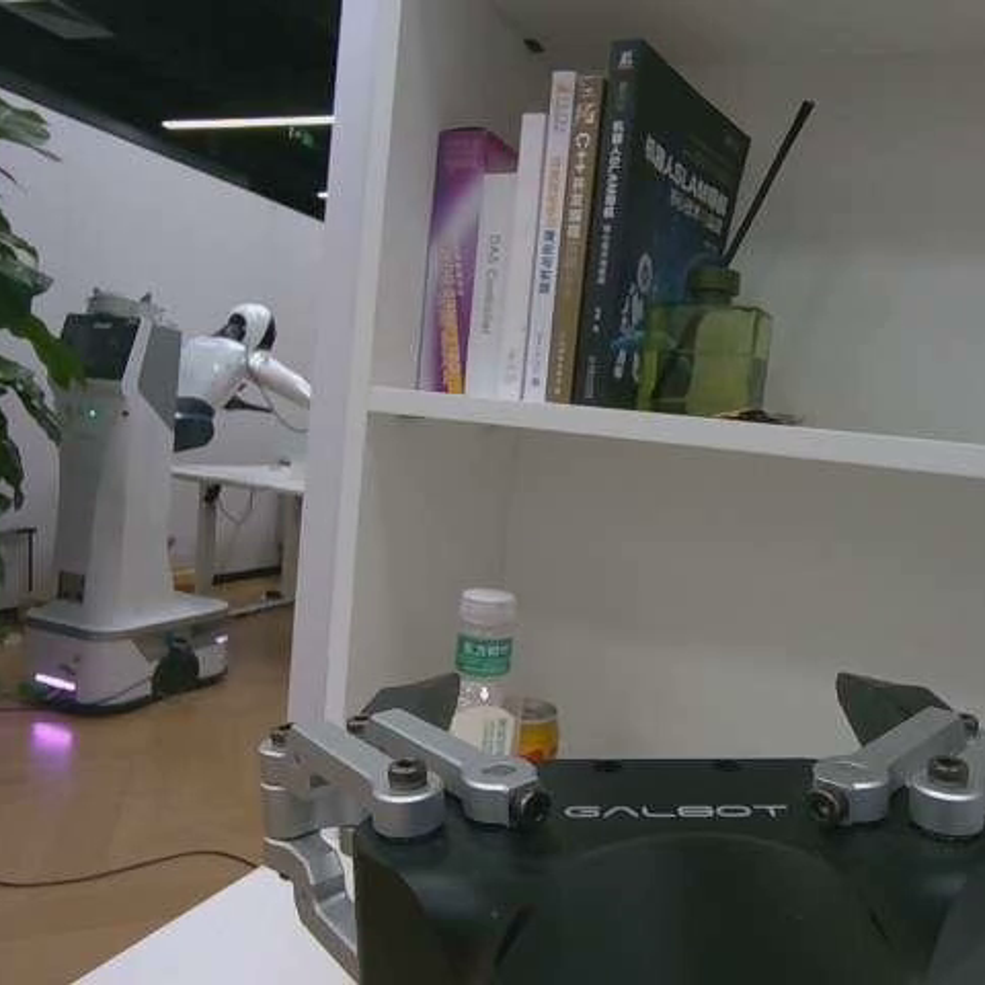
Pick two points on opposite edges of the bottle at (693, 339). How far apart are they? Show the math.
True size ≈ 9.4 cm
Endpoints: (645, 335), (768, 346)
Apparent size = √((768 - 645)² + (346 - 335)²) = 123 px
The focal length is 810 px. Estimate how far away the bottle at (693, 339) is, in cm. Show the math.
Distance = focal length · true size / apparent size = 810 · 9.4 / 123 = 61.9 cm
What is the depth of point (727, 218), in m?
0.713
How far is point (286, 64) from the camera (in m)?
6.620
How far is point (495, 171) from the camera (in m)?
0.621
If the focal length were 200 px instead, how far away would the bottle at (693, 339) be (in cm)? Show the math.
Distance = focal length · true size / apparent size = 200 · 9.4 / 123 = 15.3 cm
